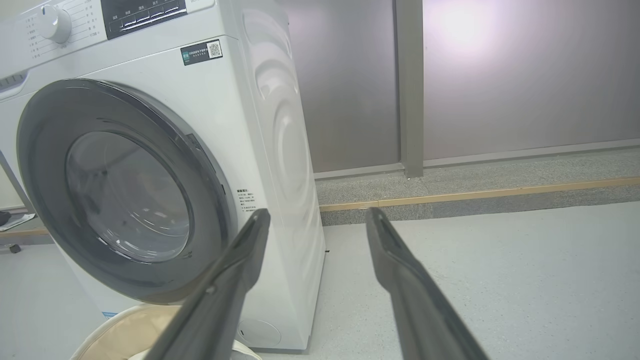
Comparing pixel x=401, y=144 with pixel x=81, y=101, the nearer to the camera is pixel x=81, y=101.
For pixel x=335, y=125 versus pixel x=115, y=173, closer to the camera is pixel x=115, y=173.
Between pixel x=102, y=275 and pixel x=526, y=174, the one that comes first in depth is pixel x=102, y=275.
The distance from the camera to pixel x=171, y=218 is 54 cm.
